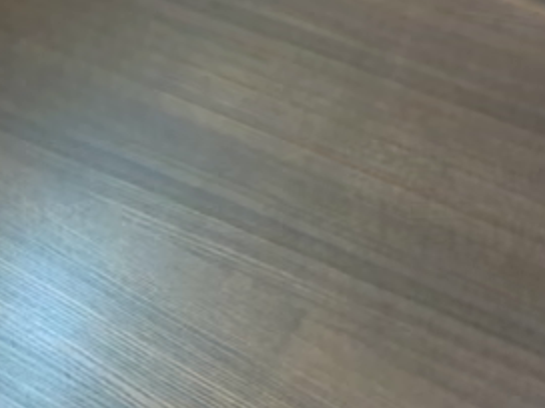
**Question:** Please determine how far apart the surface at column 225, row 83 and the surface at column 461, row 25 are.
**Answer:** 6.7 inches.

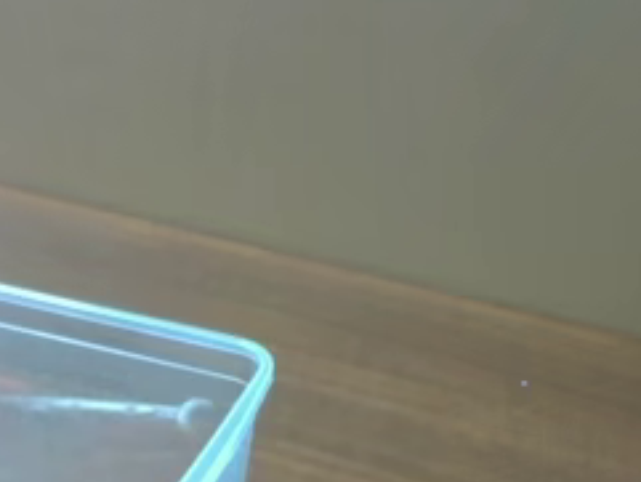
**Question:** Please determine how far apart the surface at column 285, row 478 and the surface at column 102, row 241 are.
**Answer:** 12.3 inches.

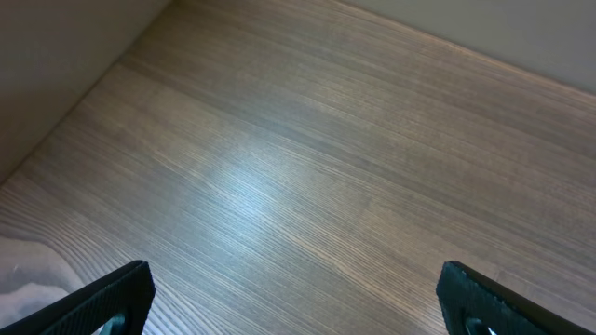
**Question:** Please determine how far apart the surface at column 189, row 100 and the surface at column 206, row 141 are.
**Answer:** 3.2 inches.

